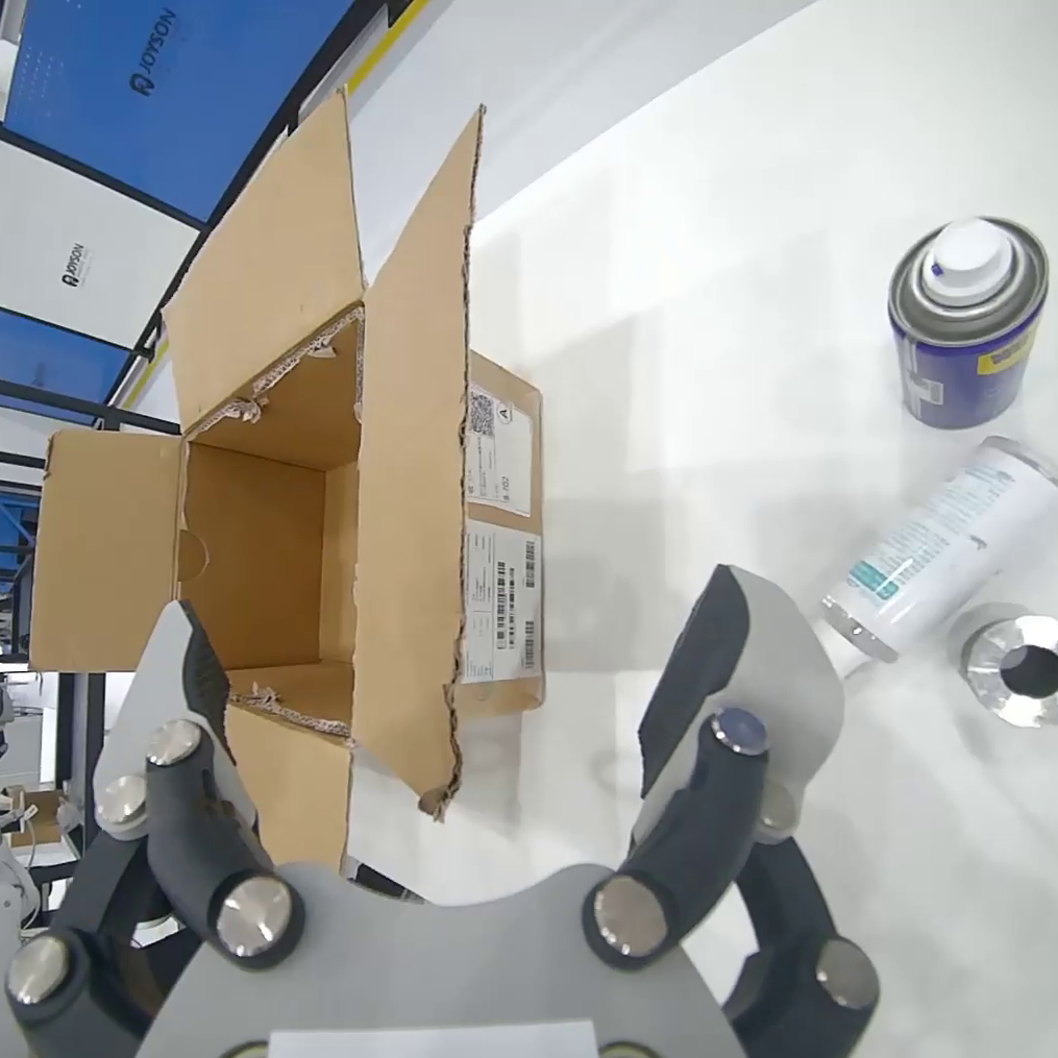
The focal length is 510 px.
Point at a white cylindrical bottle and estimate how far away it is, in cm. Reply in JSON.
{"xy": [924, 571], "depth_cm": 18.7}
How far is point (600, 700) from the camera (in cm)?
32.4
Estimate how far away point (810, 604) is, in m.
0.248
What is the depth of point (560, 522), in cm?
36.1
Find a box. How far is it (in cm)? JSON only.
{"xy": [336, 510], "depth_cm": 55.8}
